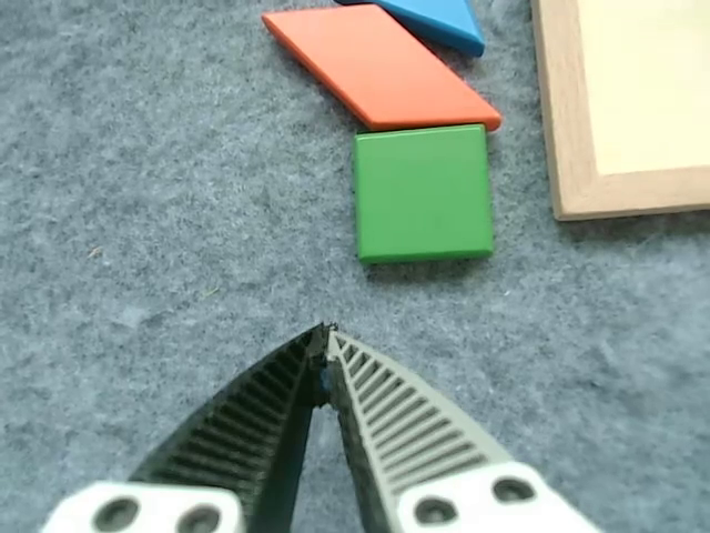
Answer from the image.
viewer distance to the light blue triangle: 0.14 m.
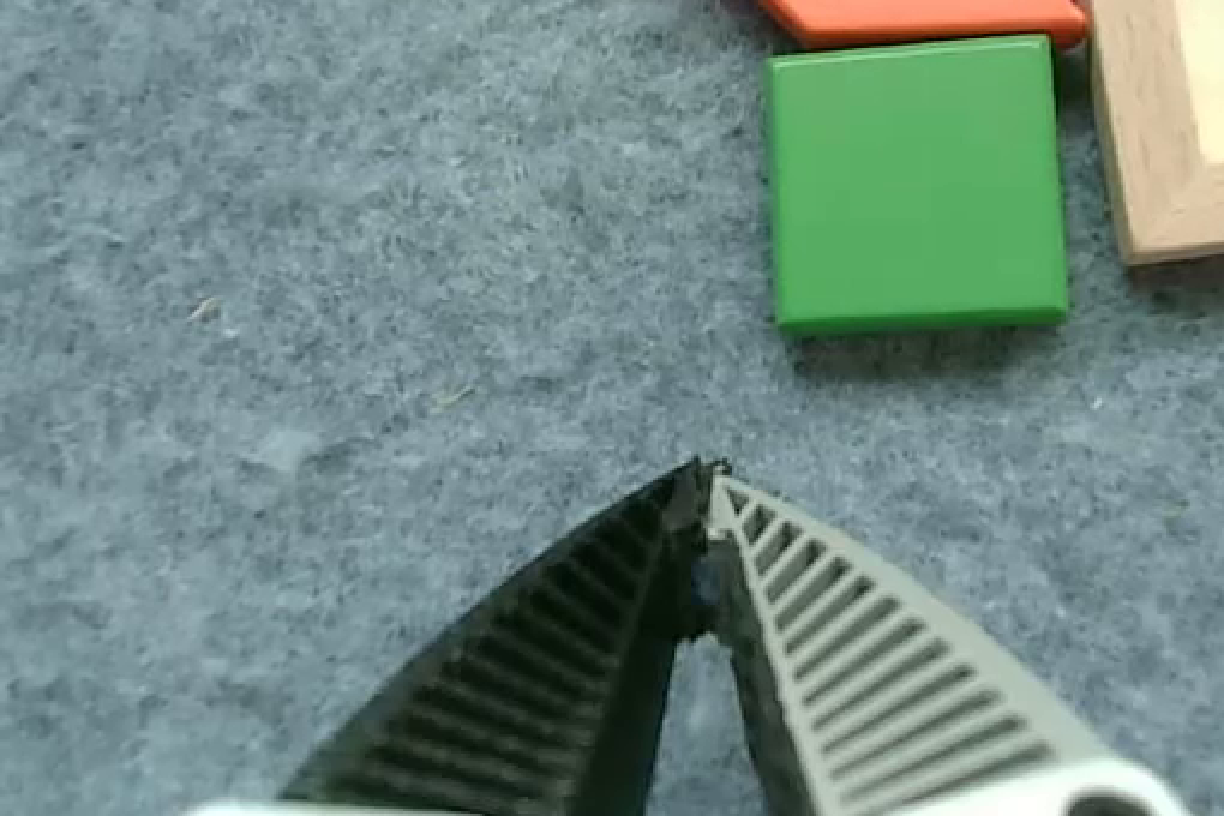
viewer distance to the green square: 0.13 m.
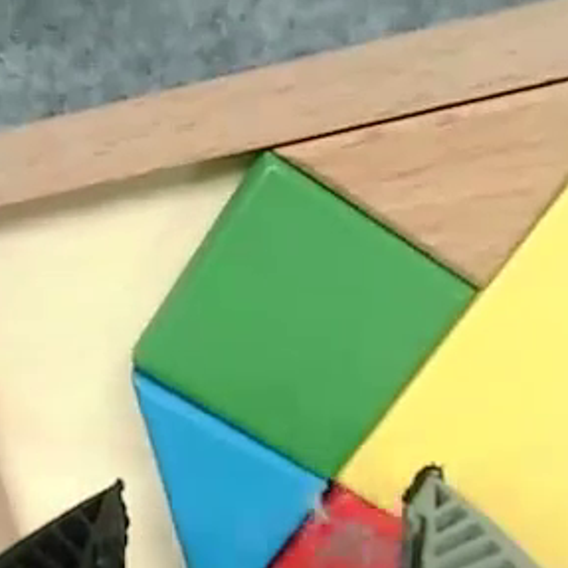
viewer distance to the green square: 0.12 m.
